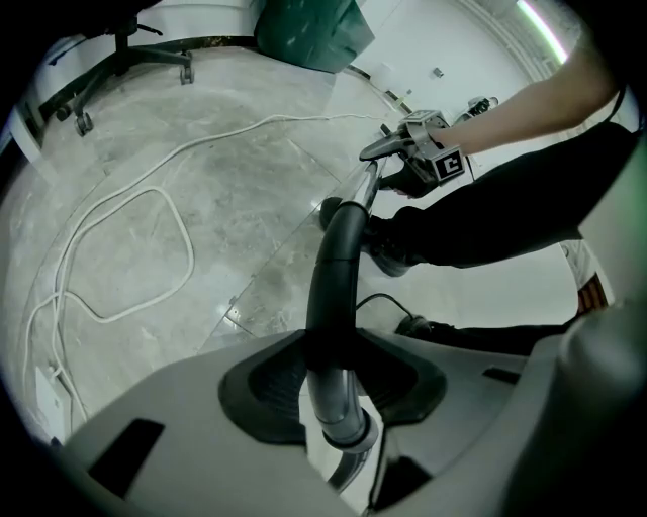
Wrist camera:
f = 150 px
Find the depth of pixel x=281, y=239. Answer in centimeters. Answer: That's 27.3 centimeters.
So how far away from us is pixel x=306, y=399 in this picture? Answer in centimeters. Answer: About 20.2 centimeters from the camera.
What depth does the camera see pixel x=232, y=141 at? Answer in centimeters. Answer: The depth is 27.1 centimeters.
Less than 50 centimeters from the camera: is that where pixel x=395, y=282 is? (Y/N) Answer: Y
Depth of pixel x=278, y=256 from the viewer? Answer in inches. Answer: Approximately 10.3 inches.
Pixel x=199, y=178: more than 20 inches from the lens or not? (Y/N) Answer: N
